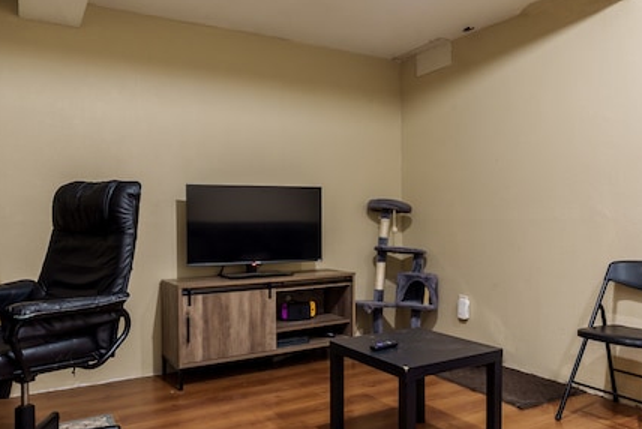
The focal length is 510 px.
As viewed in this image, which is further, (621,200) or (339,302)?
(339,302)

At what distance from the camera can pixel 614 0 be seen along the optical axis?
2803 mm

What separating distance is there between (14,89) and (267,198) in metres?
1.61

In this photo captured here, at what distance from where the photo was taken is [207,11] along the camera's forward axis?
3.32 metres

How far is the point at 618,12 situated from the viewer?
9.13ft

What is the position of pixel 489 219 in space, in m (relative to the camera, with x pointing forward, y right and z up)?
(3.52, 1.16, -0.04)

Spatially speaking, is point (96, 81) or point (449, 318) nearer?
point (96, 81)

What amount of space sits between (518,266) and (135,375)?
101 inches

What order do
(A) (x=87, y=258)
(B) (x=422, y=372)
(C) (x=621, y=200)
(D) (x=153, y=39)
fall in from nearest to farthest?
(B) (x=422, y=372) → (A) (x=87, y=258) → (C) (x=621, y=200) → (D) (x=153, y=39)

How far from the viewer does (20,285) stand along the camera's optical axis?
7.66 feet

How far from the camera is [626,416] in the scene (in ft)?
8.29

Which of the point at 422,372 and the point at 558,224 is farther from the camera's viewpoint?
the point at 558,224

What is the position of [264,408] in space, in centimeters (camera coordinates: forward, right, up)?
(270, -30, -104)

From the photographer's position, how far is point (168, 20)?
3425 mm

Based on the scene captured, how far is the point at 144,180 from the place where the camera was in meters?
3.32

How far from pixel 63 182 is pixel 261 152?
1.30m

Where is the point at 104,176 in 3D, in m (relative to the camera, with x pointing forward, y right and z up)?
(3.19, -1.33, 0.23)

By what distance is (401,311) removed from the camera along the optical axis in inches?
167

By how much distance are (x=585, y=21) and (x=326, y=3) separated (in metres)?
1.50

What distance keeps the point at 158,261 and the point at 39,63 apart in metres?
1.35

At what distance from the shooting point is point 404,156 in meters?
4.31

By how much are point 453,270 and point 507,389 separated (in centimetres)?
105

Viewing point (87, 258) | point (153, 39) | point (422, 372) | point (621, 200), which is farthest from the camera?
point (153, 39)
